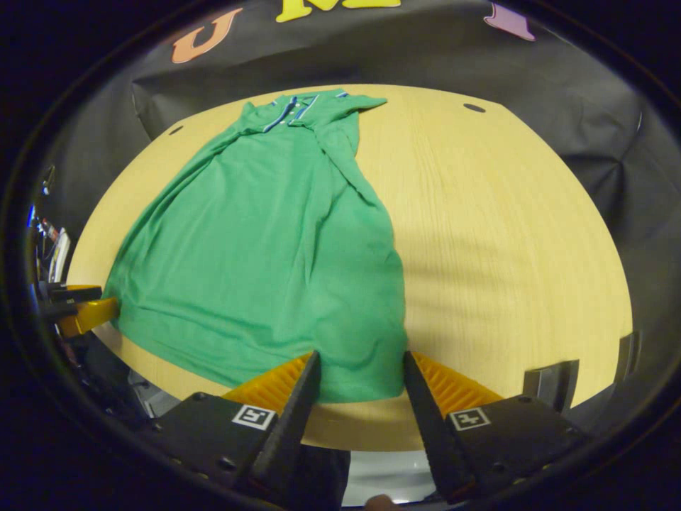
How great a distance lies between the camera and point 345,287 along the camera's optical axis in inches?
6.51

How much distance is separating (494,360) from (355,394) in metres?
0.107

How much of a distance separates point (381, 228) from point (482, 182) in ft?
0.486

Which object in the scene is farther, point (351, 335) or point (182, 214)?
point (182, 214)

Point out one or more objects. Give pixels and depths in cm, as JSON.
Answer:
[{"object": "green polo shirt", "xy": [262, 241], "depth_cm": 19.3}, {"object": "wooden table", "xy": [496, 234], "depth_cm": 17.7}]

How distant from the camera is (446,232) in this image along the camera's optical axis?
7.22 inches

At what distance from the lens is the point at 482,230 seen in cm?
18.0

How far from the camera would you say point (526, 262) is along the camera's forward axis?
15.8cm

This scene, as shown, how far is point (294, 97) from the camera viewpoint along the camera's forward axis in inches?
13.84

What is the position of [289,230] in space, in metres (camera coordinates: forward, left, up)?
(0.195, 0.045, 0.025)

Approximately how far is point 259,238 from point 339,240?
7.2 centimetres

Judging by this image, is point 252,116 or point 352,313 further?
point 252,116

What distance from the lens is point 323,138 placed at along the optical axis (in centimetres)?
26.6

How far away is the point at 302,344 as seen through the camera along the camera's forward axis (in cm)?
14.7

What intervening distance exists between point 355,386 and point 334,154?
261mm

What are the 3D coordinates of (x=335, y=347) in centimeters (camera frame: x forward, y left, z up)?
(14.3, 0.4, -7.1)

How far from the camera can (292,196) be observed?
0.216 m

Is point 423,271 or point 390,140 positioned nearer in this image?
point 423,271
